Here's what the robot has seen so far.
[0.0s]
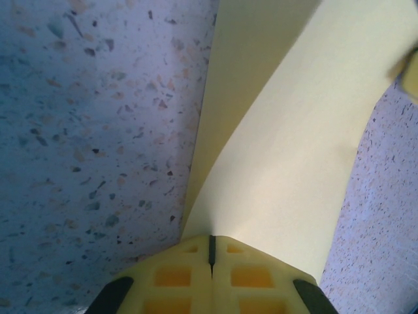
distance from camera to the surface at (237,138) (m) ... 0.084
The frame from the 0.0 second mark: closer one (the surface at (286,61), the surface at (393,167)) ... surface at (286,61)
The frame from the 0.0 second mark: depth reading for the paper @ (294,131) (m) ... 0.099
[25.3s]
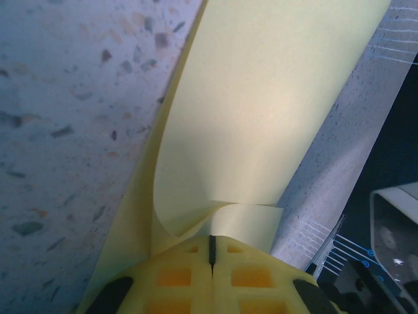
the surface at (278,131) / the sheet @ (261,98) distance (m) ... 0.025
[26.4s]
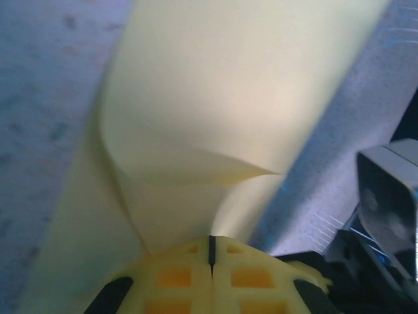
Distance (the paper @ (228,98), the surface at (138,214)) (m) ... 0.040
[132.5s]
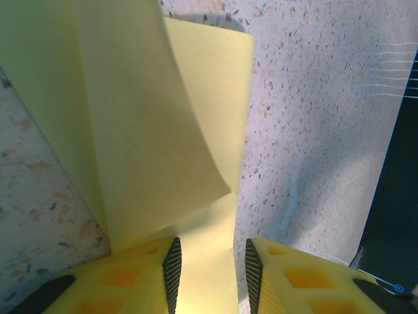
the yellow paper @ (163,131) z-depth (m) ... 0.078
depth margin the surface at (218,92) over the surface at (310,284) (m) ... 0.023
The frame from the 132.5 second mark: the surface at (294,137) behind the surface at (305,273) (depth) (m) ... 0.087
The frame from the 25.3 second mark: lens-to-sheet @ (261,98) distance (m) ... 0.084
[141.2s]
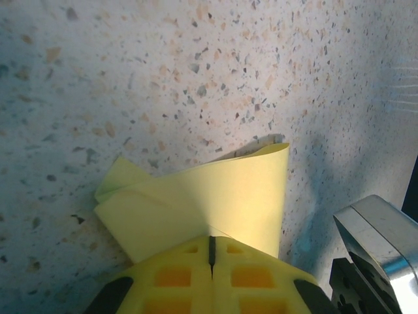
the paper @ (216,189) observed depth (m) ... 0.089
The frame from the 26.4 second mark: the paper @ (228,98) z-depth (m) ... 0.072
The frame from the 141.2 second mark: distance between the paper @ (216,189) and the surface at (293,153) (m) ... 0.056
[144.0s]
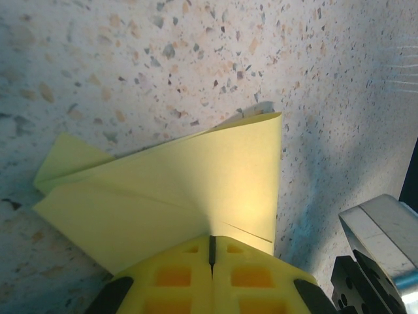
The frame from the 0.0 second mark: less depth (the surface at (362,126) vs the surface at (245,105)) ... surface at (245,105)
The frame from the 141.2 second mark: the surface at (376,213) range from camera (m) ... 0.114
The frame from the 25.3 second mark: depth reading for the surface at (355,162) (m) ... 0.372
